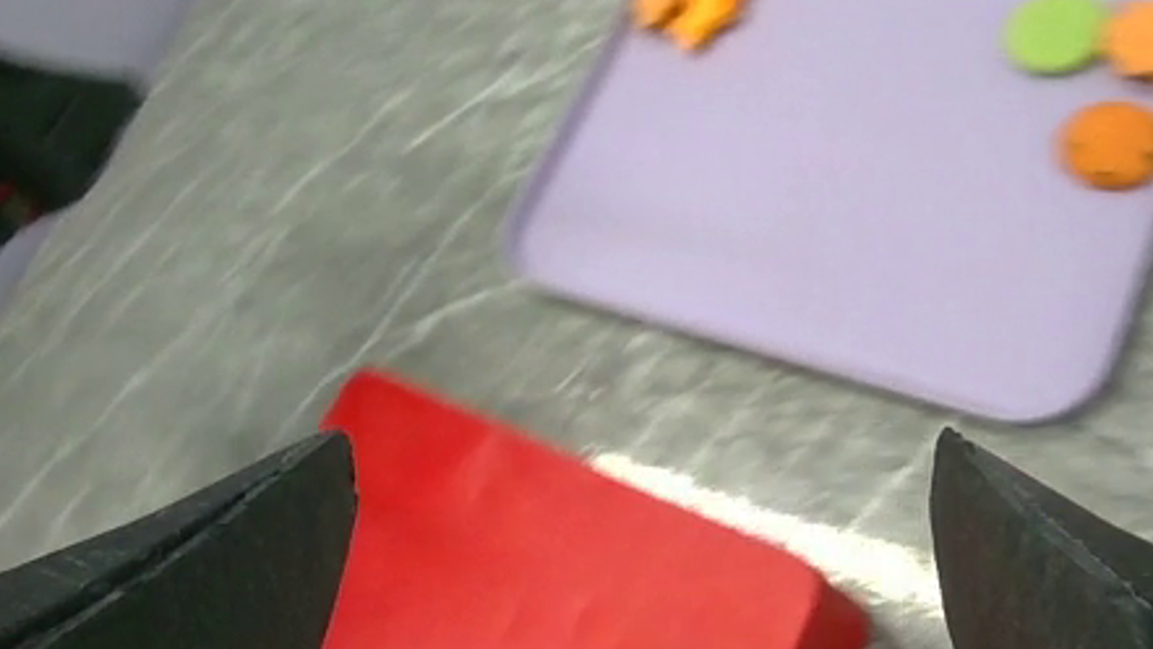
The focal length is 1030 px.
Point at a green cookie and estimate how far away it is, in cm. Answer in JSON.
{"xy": [1055, 29], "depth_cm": 45.6}
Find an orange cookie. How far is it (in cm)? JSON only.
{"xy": [1112, 144], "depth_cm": 42.3}
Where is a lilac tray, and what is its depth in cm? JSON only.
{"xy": [836, 191], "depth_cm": 47.8}
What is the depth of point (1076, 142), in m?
0.43
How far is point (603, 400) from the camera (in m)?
0.49
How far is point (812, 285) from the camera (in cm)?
46.3
